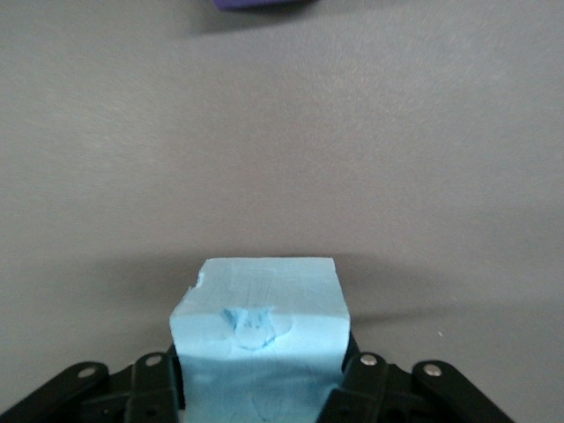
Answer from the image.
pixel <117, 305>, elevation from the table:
0.0 cm
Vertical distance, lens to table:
20.5 cm
